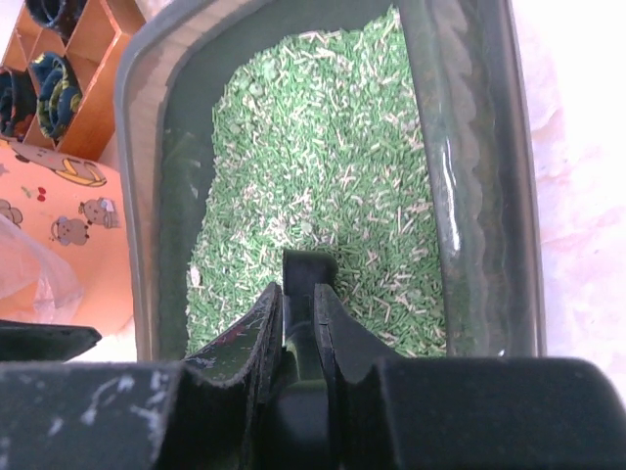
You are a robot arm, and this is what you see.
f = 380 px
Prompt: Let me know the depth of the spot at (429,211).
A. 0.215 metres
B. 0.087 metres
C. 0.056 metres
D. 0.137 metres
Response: A. 0.215 metres

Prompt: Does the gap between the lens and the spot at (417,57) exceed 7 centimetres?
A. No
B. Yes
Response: B. Yes

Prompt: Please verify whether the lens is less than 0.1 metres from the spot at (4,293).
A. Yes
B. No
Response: B. No

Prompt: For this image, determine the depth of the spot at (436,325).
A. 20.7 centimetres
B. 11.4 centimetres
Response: A. 20.7 centimetres

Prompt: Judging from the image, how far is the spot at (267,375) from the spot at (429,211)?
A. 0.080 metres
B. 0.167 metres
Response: B. 0.167 metres

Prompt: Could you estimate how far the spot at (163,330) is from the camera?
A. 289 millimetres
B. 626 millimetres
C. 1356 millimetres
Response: A. 289 millimetres

